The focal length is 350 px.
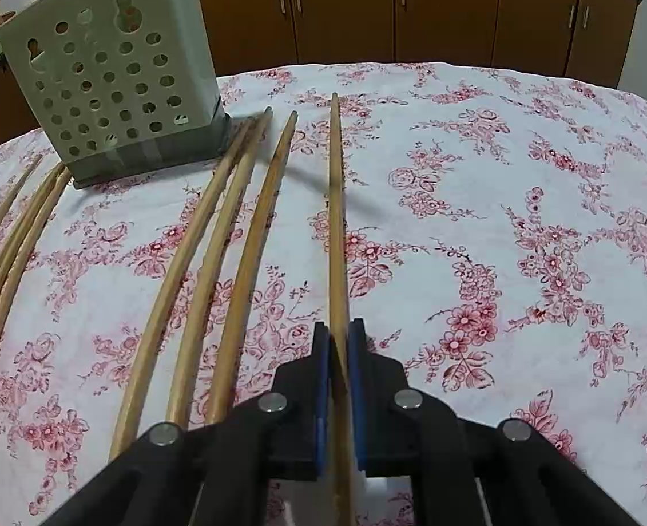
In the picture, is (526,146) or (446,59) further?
(446,59)

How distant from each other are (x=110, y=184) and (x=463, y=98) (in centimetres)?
27.7

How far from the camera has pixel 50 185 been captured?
22.3cm

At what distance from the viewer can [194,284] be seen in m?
0.153

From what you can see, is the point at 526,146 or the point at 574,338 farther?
the point at 526,146

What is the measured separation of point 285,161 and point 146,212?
0.089 meters

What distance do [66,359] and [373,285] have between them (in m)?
0.149

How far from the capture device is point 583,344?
11.4cm

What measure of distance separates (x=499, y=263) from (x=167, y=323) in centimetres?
15.0

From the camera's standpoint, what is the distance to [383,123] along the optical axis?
22.4 centimetres

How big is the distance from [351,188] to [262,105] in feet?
0.410

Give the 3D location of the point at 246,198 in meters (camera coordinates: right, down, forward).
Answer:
(-0.042, -0.034, 0.185)

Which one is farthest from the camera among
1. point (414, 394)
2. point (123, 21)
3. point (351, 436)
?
point (123, 21)

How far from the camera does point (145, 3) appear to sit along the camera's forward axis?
0.413ft

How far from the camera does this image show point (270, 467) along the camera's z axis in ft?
0.207

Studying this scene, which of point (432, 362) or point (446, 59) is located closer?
point (432, 362)

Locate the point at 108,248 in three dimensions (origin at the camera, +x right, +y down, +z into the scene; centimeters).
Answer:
(-12.2, -0.7, 17.3)

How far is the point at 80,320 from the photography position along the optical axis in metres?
0.143

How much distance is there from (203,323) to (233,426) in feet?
0.250

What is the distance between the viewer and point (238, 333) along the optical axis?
5.25 inches

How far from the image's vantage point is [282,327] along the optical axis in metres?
0.136

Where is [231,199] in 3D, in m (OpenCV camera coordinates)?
(-0.049, -0.033, 0.180)

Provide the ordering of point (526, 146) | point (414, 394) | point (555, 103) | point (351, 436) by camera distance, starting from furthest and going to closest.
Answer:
1. point (555, 103)
2. point (526, 146)
3. point (351, 436)
4. point (414, 394)
